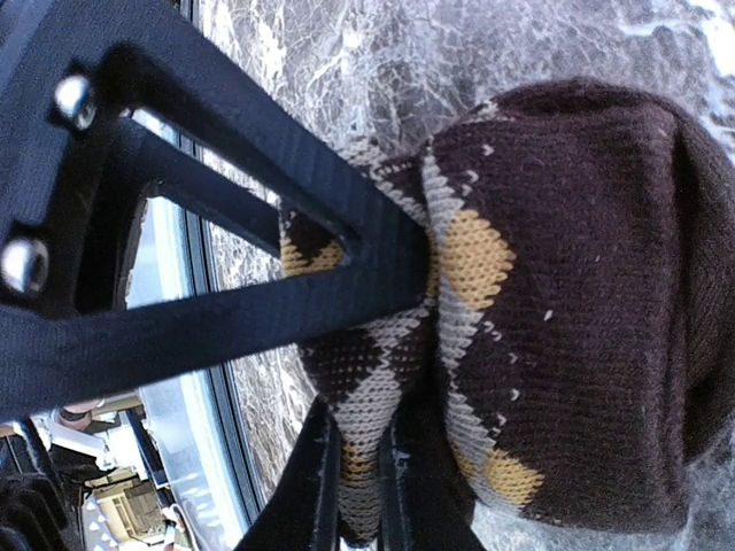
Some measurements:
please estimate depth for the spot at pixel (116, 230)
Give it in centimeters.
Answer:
That's 8.1 centimeters.
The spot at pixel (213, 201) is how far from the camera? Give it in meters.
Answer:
The spot at pixel (213, 201) sits about 0.091 meters away.
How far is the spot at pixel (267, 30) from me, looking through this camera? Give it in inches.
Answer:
About 5.1 inches.
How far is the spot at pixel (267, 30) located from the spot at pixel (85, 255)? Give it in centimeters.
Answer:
Roughly 10.9 centimeters in a straight line.
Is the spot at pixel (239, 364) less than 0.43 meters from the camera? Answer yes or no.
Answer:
yes
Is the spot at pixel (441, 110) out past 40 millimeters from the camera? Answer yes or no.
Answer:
yes
